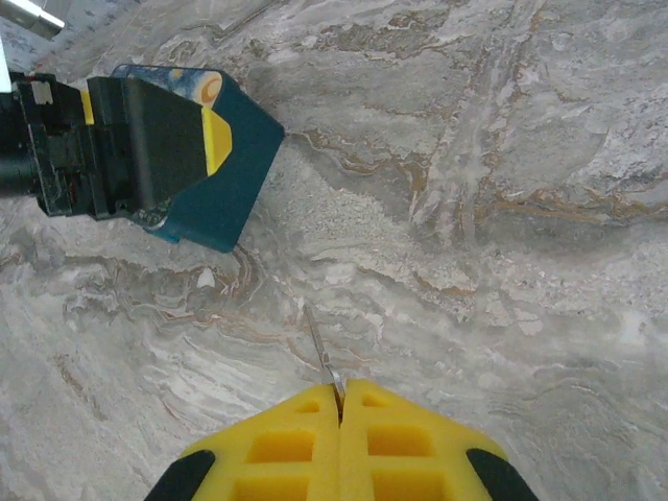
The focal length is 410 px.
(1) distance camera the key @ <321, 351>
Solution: 274 millimetres
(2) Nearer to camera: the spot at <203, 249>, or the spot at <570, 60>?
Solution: the spot at <570, 60>
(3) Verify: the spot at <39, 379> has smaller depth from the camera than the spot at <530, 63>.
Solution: no
